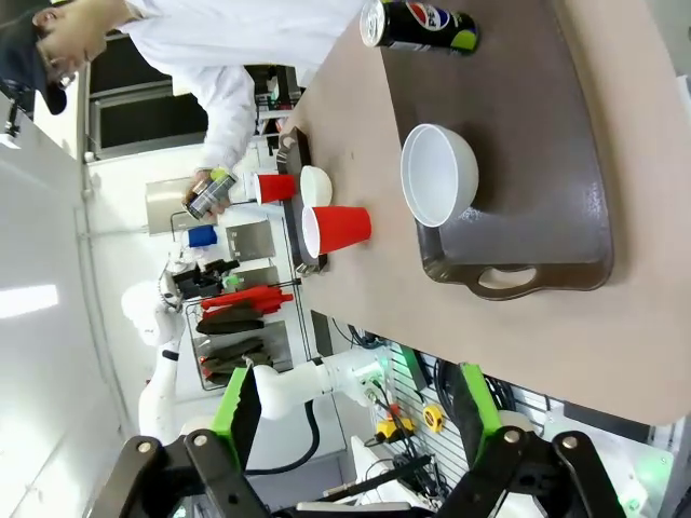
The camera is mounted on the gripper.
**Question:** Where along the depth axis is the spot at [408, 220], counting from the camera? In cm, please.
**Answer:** about 58.1 centimeters

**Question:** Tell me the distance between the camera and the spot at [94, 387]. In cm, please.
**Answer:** about 344.1 centimeters

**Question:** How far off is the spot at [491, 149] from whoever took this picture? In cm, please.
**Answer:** about 38.1 centimeters

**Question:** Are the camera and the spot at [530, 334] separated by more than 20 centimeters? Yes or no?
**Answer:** yes

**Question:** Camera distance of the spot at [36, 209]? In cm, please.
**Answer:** about 282.5 centimeters

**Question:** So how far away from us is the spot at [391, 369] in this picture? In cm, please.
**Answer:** about 108.6 centimeters

